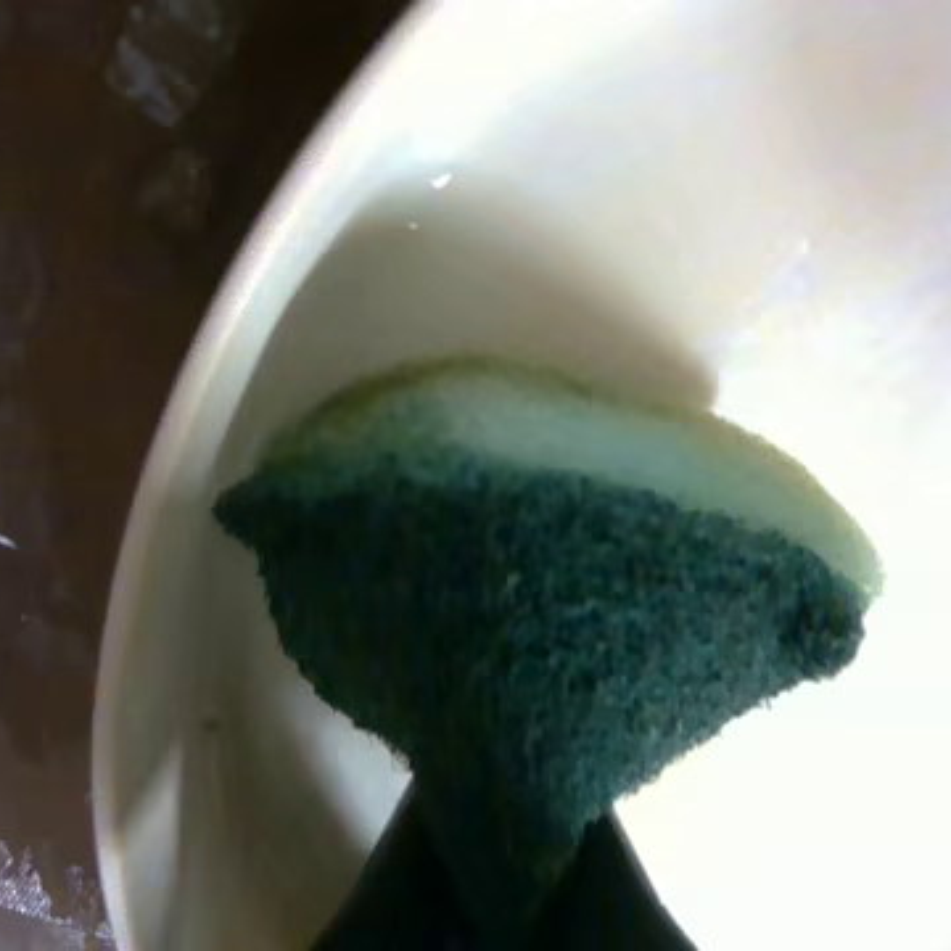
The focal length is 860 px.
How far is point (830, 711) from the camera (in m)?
0.11
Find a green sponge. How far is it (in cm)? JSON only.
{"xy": [569, 571], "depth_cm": 6.8}
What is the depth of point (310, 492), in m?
0.07
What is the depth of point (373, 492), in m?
0.07
